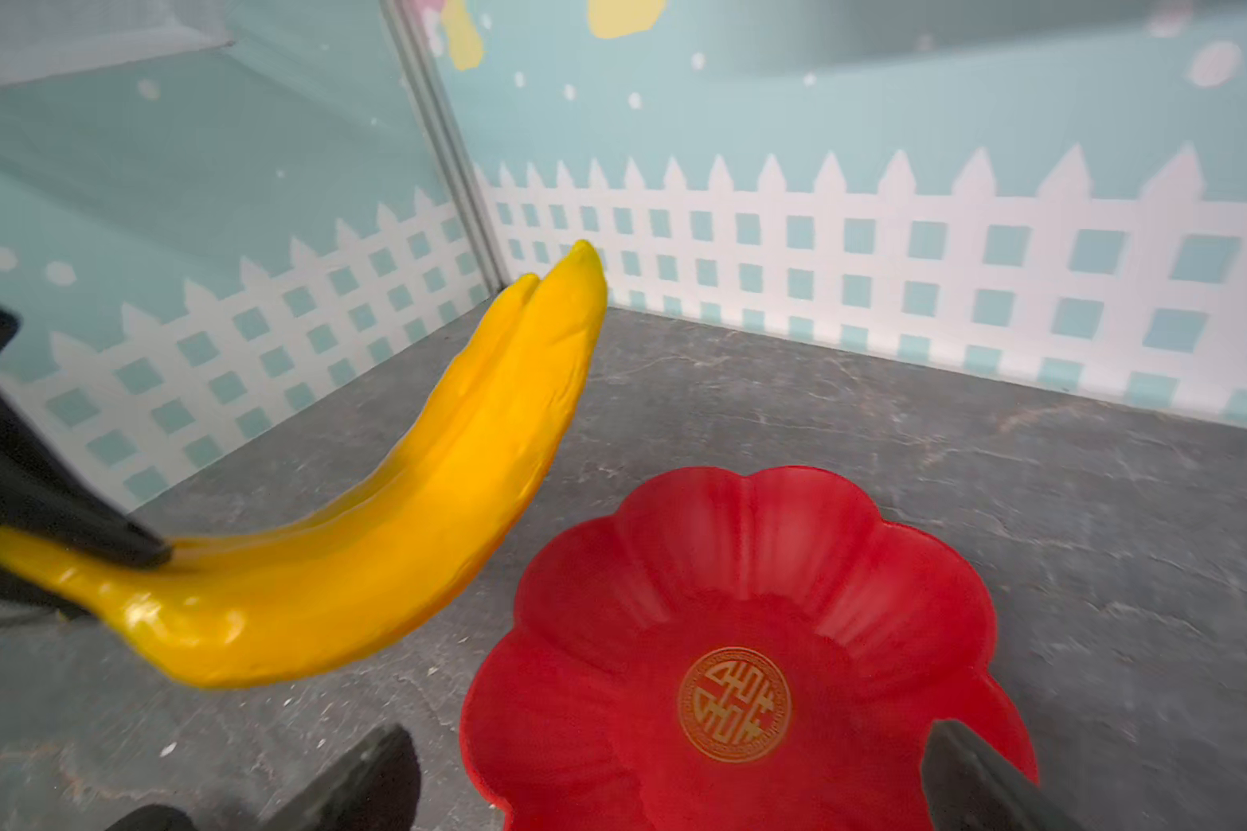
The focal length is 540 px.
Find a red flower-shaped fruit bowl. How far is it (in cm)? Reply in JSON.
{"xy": [712, 691], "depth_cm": 29.3}
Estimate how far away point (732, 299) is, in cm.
62.8
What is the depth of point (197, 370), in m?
0.626
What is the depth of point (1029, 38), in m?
0.359
